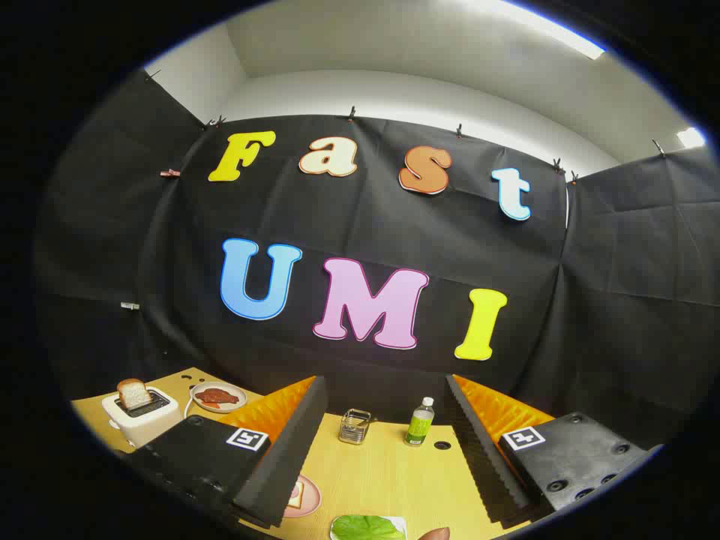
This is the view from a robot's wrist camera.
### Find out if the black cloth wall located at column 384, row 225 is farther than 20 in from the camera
Yes.

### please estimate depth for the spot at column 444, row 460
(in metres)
I'd say 0.45 m.

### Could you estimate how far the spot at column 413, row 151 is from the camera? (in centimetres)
89 cm from the camera.

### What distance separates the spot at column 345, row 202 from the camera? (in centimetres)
Depth: 87 cm.

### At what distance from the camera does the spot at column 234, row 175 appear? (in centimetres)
Looks like 95 cm.

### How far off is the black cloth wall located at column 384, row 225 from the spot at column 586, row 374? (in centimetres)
roughly 99 cm

